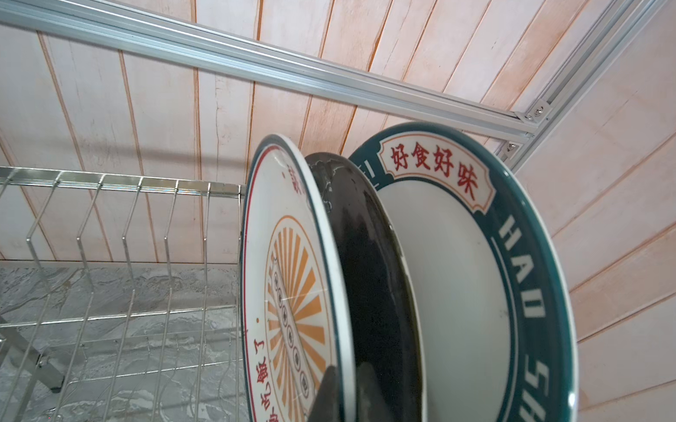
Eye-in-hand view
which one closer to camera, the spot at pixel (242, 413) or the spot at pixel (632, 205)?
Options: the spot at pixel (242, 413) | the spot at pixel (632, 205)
the spot at pixel (632, 205)
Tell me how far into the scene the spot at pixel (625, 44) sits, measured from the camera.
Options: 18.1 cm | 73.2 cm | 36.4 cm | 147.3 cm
36.4 cm
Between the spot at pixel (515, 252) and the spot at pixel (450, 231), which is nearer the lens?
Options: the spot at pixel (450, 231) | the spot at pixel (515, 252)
the spot at pixel (515, 252)
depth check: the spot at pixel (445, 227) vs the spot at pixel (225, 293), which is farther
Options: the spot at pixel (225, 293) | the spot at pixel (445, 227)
the spot at pixel (225, 293)
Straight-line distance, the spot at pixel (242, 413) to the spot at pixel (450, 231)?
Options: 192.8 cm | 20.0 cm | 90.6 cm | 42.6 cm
42.6 cm
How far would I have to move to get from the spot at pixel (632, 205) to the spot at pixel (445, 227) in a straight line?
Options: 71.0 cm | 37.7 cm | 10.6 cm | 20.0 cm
37.7 cm
